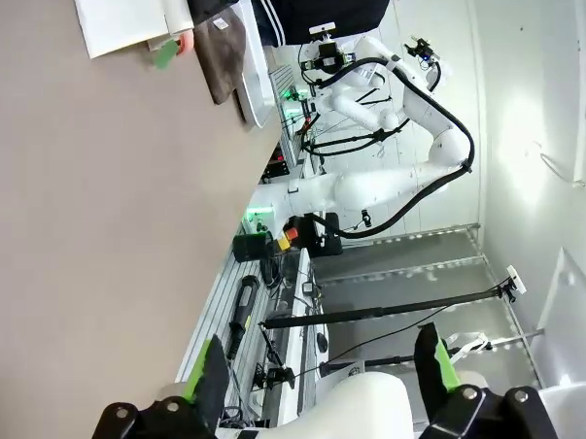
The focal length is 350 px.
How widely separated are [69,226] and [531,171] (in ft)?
10.594

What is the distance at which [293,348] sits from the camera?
3.490 feet

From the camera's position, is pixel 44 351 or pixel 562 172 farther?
pixel 562 172

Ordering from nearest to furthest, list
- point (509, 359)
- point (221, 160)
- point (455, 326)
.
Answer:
1. point (221, 160)
2. point (509, 359)
3. point (455, 326)

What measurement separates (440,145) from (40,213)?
1.005 meters

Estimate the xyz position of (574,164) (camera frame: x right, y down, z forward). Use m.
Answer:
(1.917, -0.386, 1.838)

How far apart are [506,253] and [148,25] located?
12.798 feet

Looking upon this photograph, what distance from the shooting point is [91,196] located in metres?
0.276

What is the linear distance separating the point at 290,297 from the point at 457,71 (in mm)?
3301

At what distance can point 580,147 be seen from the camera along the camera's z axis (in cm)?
172.6

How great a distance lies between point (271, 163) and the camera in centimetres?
226.0

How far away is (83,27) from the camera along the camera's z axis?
26.2 centimetres

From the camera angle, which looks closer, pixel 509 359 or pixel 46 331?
pixel 46 331

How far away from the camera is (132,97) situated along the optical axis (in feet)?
1.150

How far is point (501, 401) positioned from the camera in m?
0.083

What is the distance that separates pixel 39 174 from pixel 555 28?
107.25 inches

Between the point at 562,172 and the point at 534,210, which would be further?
the point at 534,210

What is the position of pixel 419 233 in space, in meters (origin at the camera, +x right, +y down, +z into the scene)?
(1.604, 0.174, 4.289)

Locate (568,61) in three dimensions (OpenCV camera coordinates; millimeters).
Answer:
(1790, -1042, 1627)

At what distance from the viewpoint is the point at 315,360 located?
1.245 m

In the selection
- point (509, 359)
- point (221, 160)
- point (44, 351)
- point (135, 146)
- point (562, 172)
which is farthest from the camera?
point (509, 359)

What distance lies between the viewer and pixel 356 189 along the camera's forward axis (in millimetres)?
986

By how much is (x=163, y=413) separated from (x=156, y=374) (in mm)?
278
